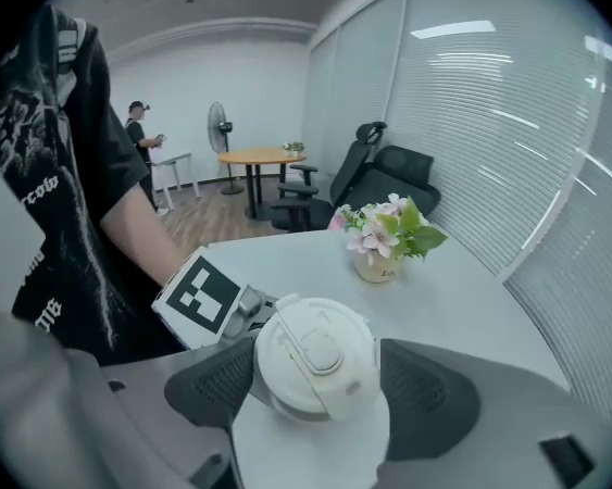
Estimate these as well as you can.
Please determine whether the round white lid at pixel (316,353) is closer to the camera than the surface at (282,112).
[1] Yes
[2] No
[1] Yes
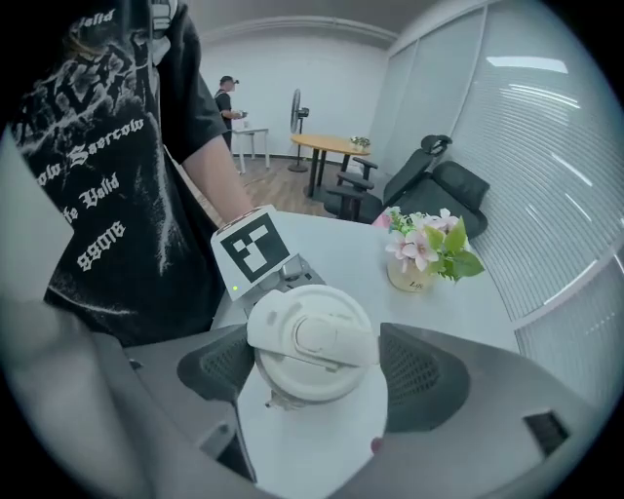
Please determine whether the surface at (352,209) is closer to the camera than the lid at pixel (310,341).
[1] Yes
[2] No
[2] No
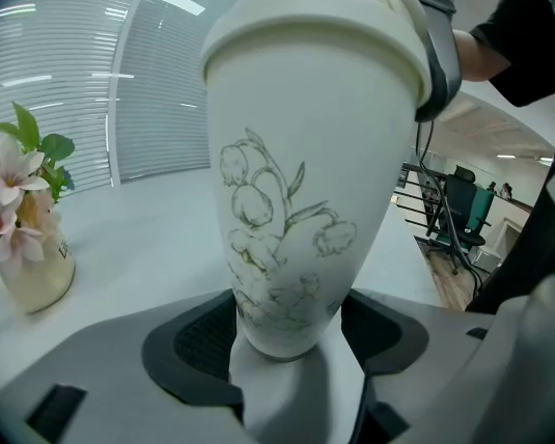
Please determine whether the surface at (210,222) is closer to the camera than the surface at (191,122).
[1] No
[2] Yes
[2] Yes
